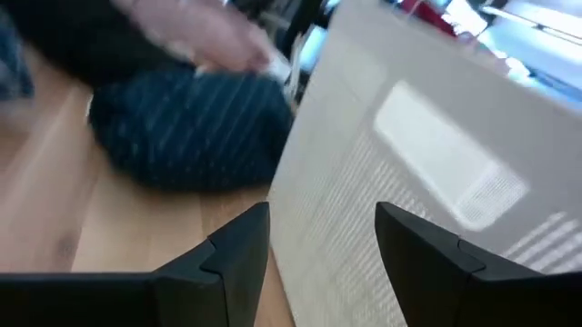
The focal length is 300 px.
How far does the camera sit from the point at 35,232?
7.56 inches

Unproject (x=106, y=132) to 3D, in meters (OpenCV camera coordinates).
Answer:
(-0.152, -0.028, 0.238)

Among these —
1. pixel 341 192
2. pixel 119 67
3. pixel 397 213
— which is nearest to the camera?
pixel 397 213

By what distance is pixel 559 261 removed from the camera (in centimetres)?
9.1

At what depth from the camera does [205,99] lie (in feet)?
0.871

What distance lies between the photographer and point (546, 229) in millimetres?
94

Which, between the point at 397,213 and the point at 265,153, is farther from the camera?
the point at 265,153

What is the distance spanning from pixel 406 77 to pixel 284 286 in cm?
18.8

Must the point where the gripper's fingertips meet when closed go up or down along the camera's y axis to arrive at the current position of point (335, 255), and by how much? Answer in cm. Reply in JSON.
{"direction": "down", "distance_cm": 3.8}

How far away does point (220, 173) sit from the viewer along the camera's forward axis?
266mm

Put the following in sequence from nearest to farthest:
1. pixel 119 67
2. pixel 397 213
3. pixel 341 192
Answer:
pixel 397 213 → pixel 341 192 → pixel 119 67

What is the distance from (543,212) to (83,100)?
391 mm

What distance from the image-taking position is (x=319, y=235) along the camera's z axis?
7.99 inches

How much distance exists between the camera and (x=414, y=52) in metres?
0.137

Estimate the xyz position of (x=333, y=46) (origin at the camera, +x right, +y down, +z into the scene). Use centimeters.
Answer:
(2.6, -7.7, 19.0)

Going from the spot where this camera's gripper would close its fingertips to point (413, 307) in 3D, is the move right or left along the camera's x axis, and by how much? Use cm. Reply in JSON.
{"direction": "right", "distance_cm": 2.1}

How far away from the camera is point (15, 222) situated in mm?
191

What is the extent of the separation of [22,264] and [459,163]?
24.5 centimetres

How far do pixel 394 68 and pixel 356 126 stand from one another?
0.125ft

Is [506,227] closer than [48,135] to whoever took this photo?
Yes

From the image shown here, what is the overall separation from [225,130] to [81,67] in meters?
0.197

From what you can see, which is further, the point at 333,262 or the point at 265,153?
the point at 265,153

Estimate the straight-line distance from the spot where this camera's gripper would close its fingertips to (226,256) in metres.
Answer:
0.051

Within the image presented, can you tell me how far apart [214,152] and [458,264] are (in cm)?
23.1

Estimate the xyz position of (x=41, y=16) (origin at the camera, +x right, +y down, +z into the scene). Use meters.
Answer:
(-0.267, -0.158, 0.308)

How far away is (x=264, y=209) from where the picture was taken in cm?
9.9

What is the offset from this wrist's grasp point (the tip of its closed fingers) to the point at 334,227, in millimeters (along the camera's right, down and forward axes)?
(16, 20, 79)
